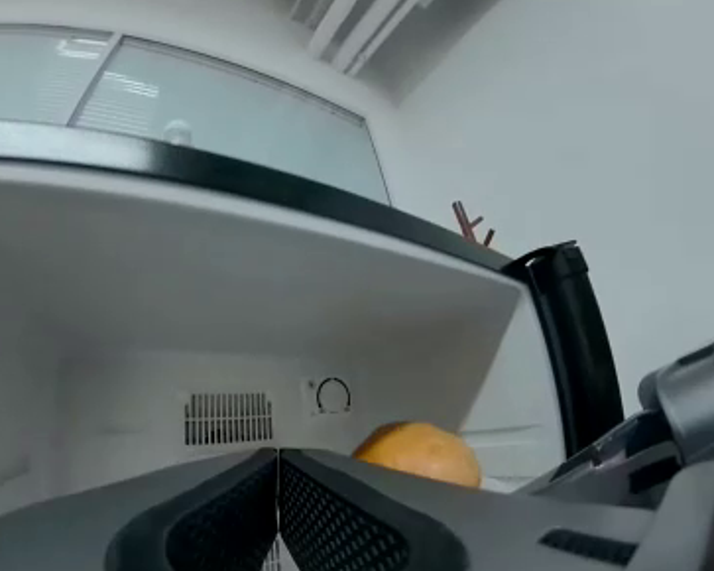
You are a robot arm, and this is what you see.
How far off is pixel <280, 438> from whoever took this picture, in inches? around 10.4 inches
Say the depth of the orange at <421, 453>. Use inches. around 6.8 inches
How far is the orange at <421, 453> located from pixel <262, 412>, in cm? around 16.0 centimetres
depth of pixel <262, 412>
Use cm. around 26.2 centimetres
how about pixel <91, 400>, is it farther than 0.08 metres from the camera yes
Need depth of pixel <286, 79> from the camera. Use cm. around 106.2 centimetres
